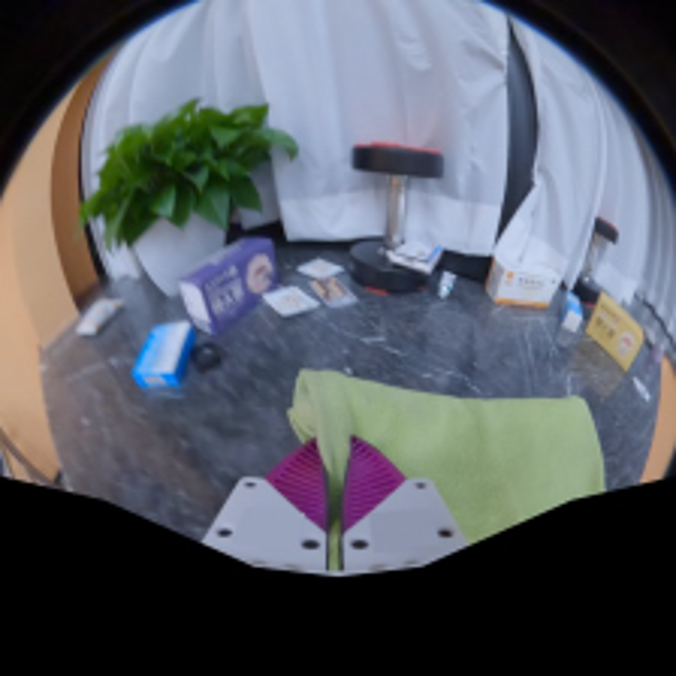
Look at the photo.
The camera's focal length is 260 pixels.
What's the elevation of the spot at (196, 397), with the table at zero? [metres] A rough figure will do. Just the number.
0.00

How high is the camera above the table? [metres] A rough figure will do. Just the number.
0.24

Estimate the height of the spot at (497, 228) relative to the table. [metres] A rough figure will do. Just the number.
0.13

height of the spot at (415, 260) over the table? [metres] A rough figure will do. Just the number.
0.07

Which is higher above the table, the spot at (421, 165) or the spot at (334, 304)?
spot at (421, 165)

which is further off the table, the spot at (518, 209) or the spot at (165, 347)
spot at (518, 209)

